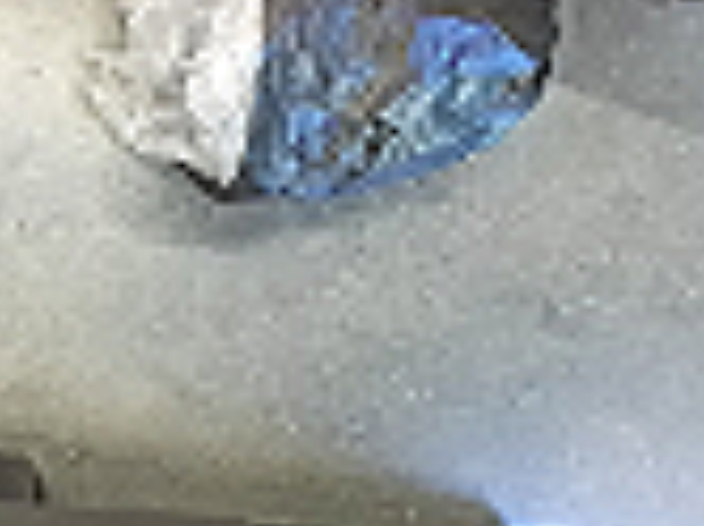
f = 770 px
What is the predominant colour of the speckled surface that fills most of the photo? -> Grey
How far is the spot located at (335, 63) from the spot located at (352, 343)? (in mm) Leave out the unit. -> 316
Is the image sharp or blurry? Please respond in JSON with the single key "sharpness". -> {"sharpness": "blurry"}
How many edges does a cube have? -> Twelve
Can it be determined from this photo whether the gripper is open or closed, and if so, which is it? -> It cannot be determined clearly
